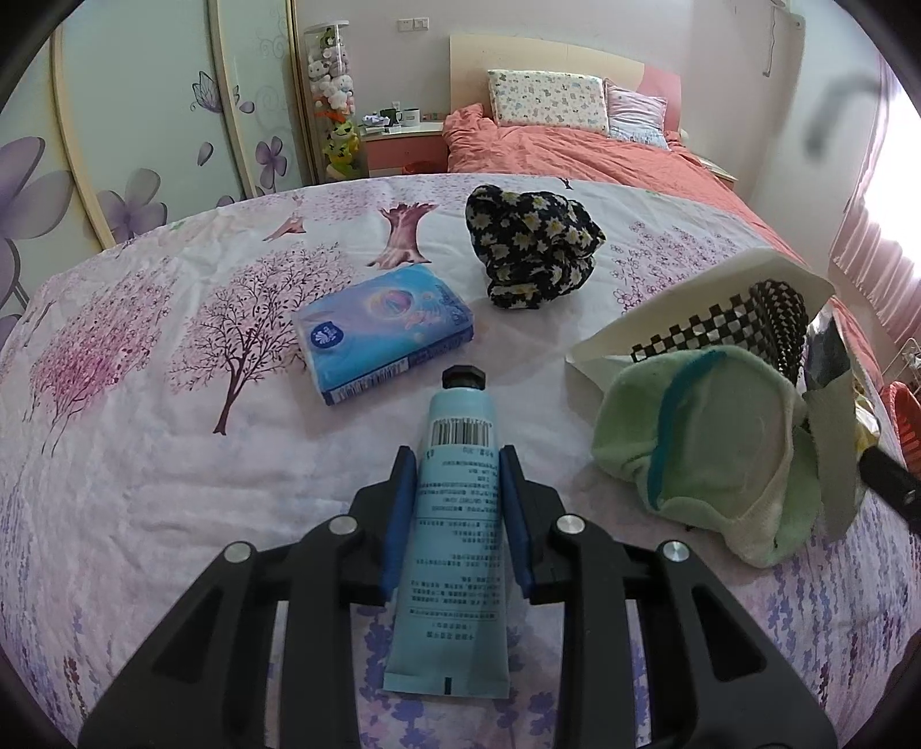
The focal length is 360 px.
What's the depth of the black daisy-print cloth at (535, 243) in this frame? Use metres. Reply in plain English.
I'd say 0.15 metres.
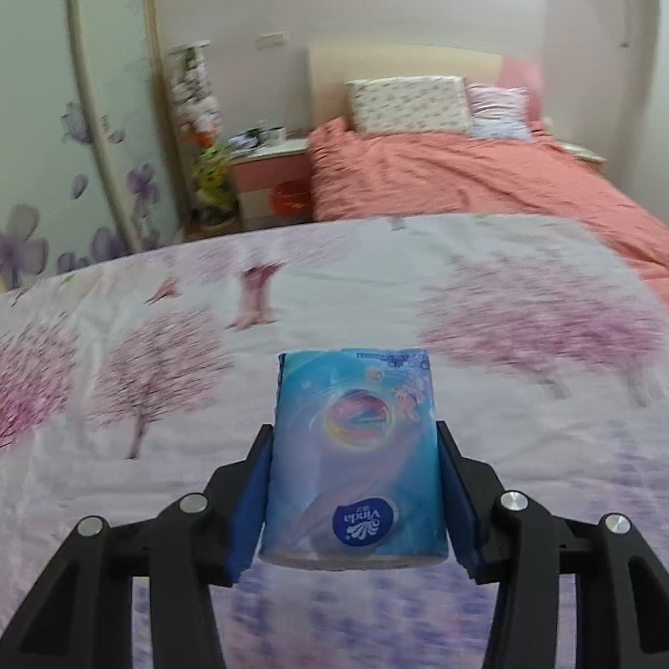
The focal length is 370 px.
What's the depth of the tissue at (355, 495) in this frame? Use metres. Reply in plain English.
I'd say 0.09 metres.
